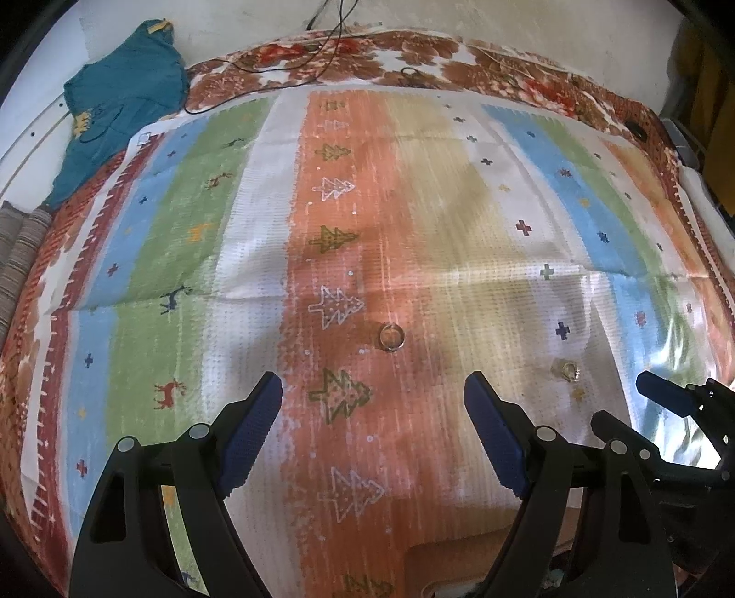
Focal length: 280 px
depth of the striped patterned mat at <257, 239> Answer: 237 millimetres
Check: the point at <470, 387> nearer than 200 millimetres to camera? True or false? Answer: true
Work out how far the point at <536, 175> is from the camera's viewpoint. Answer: 301 millimetres
